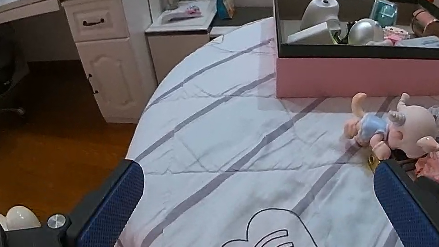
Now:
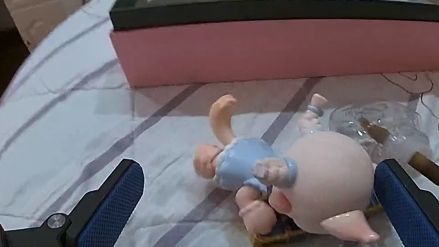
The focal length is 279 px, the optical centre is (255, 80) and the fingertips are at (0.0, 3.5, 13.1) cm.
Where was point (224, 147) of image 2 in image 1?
[362, 117]
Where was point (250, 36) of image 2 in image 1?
[360, 67]
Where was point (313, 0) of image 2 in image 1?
[395, 47]
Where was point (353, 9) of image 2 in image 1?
[416, 52]
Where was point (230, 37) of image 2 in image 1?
[349, 66]
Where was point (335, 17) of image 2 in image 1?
[405, 58]
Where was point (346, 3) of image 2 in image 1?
[412, 49]
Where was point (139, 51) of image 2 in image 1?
[293, 71]
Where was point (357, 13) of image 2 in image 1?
[418, 55]
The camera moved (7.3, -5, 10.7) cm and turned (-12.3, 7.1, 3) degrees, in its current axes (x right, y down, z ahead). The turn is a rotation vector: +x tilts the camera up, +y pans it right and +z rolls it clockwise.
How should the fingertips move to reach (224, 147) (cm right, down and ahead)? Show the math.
Same point in image 1: (362, 117)
Lens distortion: too large to triangulate
Depth by eye ≈ 11.8 cm
Right of the camera = (x - centre x) * depth / focal length = (224 - 255) * 11.8 / 279 = -1.3 cm
Down from the camera = (y - centre y) * depth / focal length = (147 - 80) * 11.8 / 279 = 2.8 cm
Offset = (right, down, depth) - fingertips = (-1.3, 2.8, 11.8) - (0.0, 3.5, 13.1) = (-1.3, -0.7, -1.3) cm
Between the fingers? yes
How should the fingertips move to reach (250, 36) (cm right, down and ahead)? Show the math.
Same point in image 1: (360, 67)
Lens distortion: too large to triangulate
Depth by eye ≈ 15.9 cm
Right of the camera = (x - centre x) * depth / focal length = (250 - 255) * 15.9 / 279 = -0.3 cm
Down from the camera = (y - centre y) * depth / focal length = (36 - 80) * 15.9 / 279 = -2.5 cm
Offset = (right, down, depth) - fingertips = (-0.3, -2.5, 15.9) - (0.0, 3.5, 13.1) = (-0.3, -6.0, 2.8) cm
Between the fingers? no
